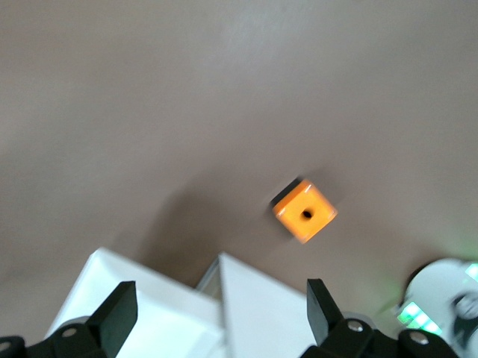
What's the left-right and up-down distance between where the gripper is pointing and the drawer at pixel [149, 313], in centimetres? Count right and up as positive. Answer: [-11.7, -15.9]
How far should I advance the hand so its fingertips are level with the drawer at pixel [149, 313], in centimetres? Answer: 23.1
